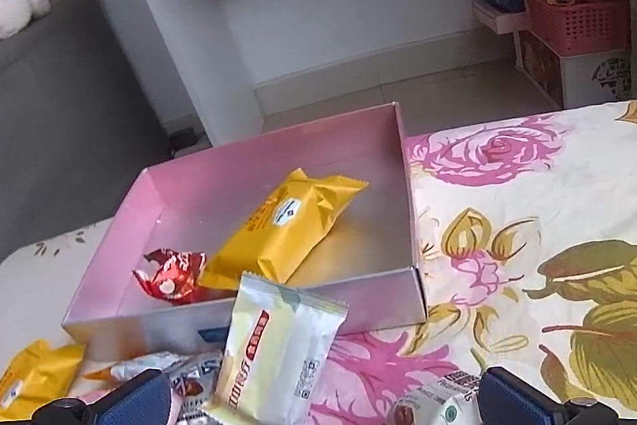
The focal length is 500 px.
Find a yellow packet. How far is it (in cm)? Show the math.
Pixel: (293, 219)
Endpoints: (257, 209), (306, 255)
Size in pixels = √((306 − 257)² + (255 − 209)²) = 67 px
Actual size ≈ 4.8 cm
Distance = focal length × actual size / size in pixels = 500 × 4.8 / 67 = 35.8 cm
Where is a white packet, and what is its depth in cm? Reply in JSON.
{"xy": [282, 330], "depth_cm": 26.5}
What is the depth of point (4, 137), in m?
0.661
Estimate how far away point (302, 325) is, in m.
0.264
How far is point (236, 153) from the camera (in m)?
0.440
